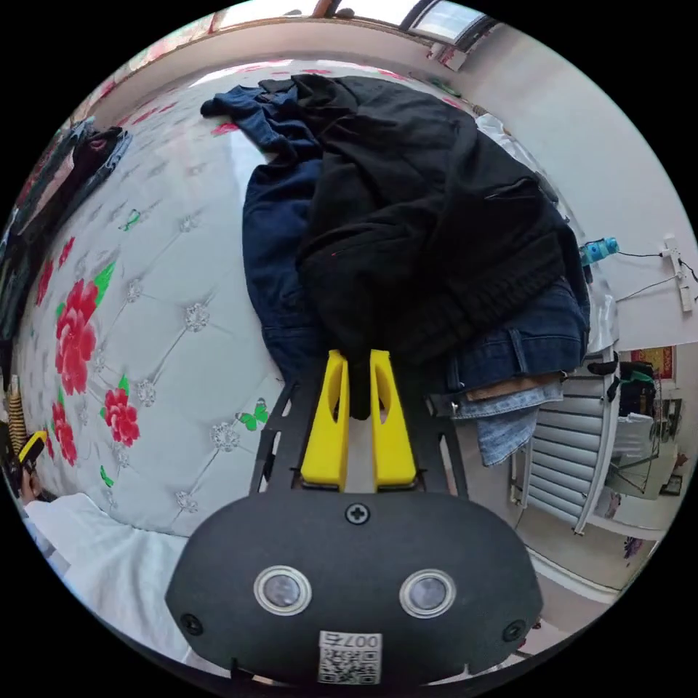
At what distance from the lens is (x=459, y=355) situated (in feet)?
0.576

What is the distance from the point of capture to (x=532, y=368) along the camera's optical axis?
0.151 meters

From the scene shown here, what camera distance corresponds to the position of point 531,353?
152mm

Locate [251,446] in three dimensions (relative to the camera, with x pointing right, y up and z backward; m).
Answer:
(-0.104, -0.094, -0.186)

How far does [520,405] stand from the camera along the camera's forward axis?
0.159 m

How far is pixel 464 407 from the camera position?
0.581ft

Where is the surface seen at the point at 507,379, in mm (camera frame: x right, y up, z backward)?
(147, -21, -160)

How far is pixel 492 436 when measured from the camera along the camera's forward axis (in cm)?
17.5

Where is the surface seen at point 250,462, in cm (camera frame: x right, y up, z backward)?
(-10.8, -11.2, -18.5)

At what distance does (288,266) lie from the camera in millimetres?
190

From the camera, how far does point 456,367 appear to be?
17.5 cm

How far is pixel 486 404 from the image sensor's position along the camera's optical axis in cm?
17.0
